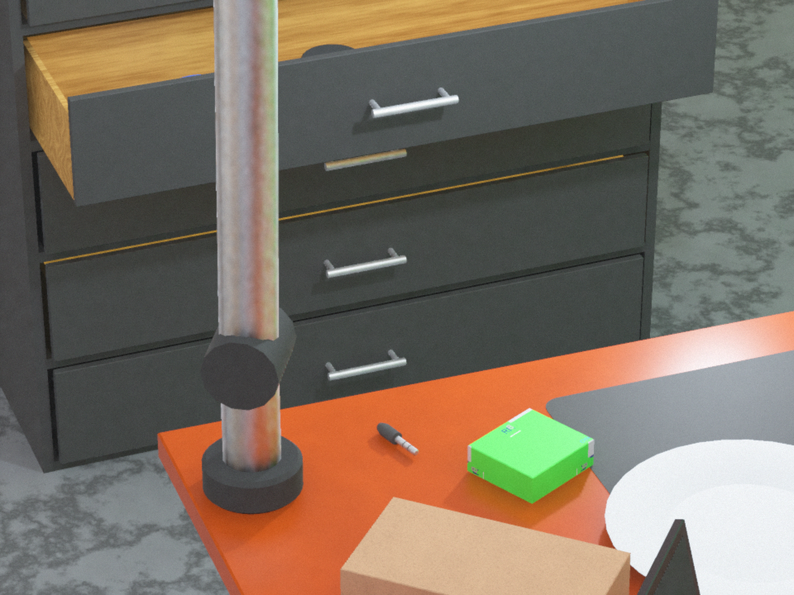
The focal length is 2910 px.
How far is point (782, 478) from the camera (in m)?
2.64
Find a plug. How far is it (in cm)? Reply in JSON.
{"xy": [394, 437], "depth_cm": 269.8}
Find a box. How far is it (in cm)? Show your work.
Position in the image: (530, 455)
Opposite edges: (487, 433), (572, 476)
Size in the image = sqrt((572 - 487)^2 + (476 - 433)^2) = 95 px
Physical size: about 8.7 cm
Distance = focal length * physical size / size in the image = 2910 * 8.7 / 95 = 266.5 cm
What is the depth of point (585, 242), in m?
4.10
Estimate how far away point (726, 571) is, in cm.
252.3
